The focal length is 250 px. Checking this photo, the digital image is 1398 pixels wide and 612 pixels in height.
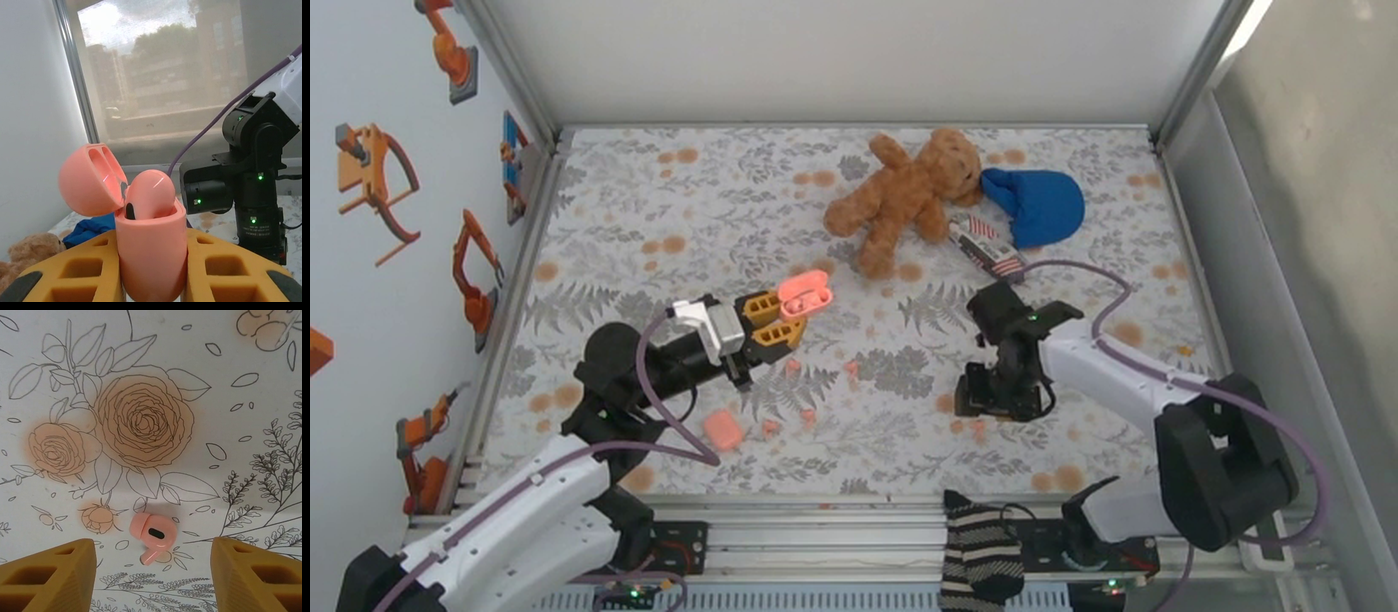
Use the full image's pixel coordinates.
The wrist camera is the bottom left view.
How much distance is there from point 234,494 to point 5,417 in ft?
0.338

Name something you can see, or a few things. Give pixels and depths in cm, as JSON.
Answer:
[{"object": "floral table", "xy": [265, 404], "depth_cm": 8.5}]

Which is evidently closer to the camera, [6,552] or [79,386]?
[79,386]

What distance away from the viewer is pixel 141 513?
11.6 cm

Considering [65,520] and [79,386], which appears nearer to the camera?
[79,386]

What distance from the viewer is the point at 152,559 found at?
0.398ft

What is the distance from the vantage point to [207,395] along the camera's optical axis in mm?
87

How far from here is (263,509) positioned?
0.105 m

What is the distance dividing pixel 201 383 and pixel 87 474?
0.062 metres

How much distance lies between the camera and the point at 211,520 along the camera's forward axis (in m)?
0.112

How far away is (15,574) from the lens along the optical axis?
0.068 m

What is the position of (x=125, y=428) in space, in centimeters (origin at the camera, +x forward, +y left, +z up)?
(9.8, 1.0, 1.3)

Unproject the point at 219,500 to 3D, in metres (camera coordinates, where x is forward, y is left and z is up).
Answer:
(0.106, -0.029, -0.017)

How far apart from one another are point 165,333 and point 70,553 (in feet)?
0.255

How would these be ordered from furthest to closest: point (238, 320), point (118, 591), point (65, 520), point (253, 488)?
1. point (118, 591)
2. point (65, 520)
3. point (253, 488)
4. point (238, 320)

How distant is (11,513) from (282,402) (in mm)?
139

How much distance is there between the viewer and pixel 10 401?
0.333ft

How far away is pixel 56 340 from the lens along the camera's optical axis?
0.087 meters
